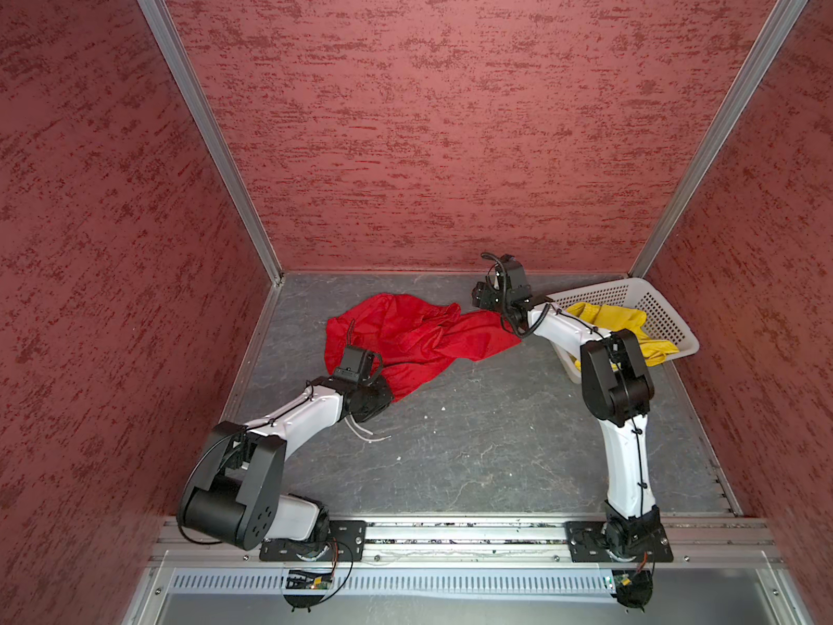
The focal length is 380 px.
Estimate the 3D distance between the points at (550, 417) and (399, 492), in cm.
40.2
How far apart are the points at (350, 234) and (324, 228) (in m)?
0.08
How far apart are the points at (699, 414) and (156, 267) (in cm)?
131.2
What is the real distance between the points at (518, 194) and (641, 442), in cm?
69.1
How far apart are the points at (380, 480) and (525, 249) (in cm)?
78.6
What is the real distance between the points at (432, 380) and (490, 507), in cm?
31.6
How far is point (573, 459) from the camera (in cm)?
87.3
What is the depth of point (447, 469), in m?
0.85
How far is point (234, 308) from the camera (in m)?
1.03
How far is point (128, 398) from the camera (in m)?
0.68
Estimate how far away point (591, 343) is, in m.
0.61
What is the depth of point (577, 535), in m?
0.76
